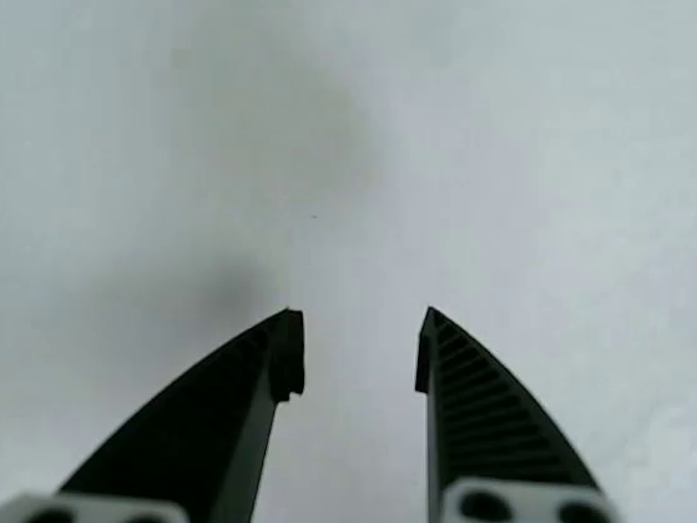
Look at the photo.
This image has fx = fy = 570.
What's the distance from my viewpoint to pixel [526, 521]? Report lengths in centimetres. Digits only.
7.4

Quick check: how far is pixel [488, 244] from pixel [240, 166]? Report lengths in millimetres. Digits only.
83

